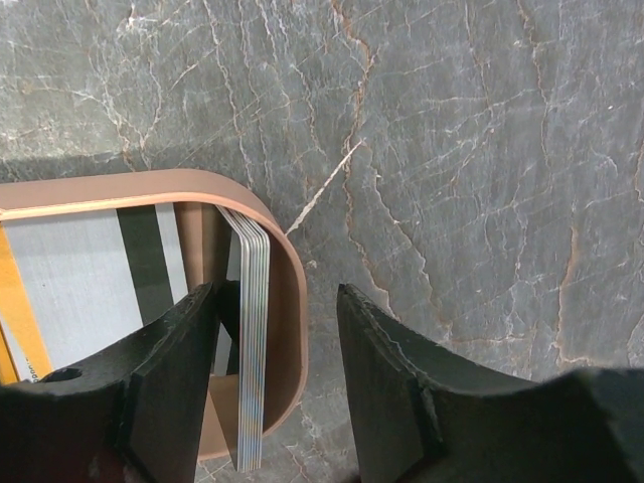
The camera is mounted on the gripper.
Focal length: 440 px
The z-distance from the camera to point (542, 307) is 9.1 in.
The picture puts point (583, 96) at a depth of 7.5 in.
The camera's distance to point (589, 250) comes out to 8.8 in.
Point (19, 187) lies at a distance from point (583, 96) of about 8.5 in.
